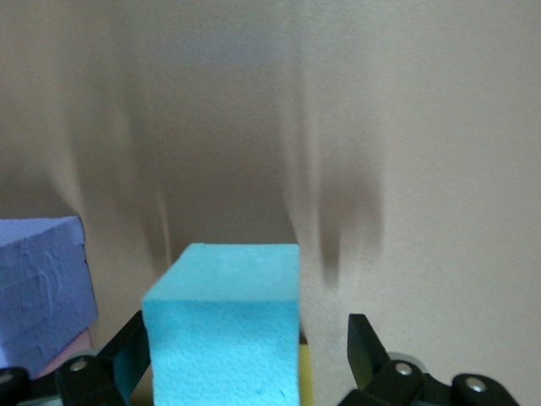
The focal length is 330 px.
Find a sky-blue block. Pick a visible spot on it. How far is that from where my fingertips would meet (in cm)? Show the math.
Where the fingertips would meet: pixel (252, 330), depth ~ 16.4 cm
Sky-blue block: pixel (224, 330), depth ~ 11.6 cm
Ahead = object depth - fingertip depth = 11.6 - 16.4 = -4.8 cm
Right of the fingertips ~ -0.7 cm
Down from the fingertips ~ -1.9 cm
Total distance = sqrt(ahead**2 + right**2 + down**2) = sqrt((-4.8)**2 + (-0.7)**2 + (-1.9)**2) = 5.2 cm
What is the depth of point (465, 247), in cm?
17.0
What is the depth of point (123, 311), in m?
0.190
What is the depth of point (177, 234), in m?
0.178
